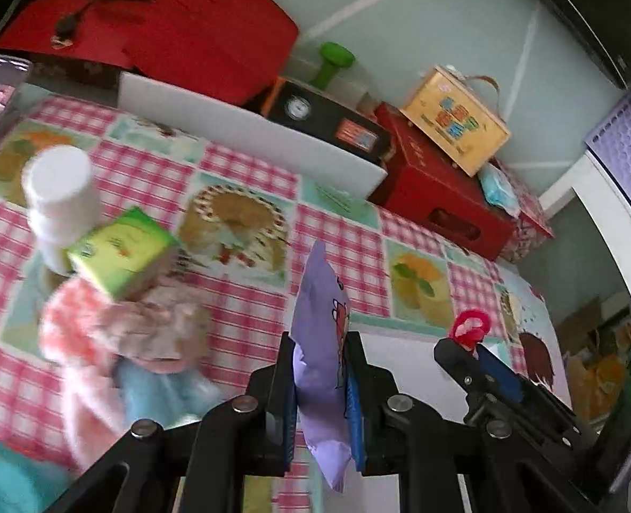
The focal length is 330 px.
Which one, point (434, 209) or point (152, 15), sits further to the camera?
point (434, 209)

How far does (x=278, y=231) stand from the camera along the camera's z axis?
0.344 m

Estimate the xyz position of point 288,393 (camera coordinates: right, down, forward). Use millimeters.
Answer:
(-7, 37, 82)

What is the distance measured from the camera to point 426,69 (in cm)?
59.8

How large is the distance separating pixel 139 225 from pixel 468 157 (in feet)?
1.932

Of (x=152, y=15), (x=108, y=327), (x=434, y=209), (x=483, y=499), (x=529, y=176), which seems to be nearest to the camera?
(x=483, y=499)

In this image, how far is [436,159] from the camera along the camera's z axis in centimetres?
58.4

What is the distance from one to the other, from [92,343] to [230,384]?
112 mm

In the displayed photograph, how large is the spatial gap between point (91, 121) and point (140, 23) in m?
0.142

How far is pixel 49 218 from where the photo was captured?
6.13 inches

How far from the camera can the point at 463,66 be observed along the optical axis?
22.73 inches

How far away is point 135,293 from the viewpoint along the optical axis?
0.194 meters

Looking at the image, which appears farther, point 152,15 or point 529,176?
point 529,176

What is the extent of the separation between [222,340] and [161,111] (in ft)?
1.042

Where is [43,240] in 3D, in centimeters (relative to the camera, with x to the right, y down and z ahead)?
(-19.0, -1.1, 17.0)

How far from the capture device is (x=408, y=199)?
53.1 centimetres

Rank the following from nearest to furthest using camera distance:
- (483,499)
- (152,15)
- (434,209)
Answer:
(483,499), (152,15), (434,209)

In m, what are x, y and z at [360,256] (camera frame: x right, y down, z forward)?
(0.052, 0.000, 0.381)

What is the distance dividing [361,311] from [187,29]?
0.393 metres

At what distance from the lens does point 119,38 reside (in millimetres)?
326

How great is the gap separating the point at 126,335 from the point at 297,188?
279mm

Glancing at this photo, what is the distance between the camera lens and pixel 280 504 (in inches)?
7.59

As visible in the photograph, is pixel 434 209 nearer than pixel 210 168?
No
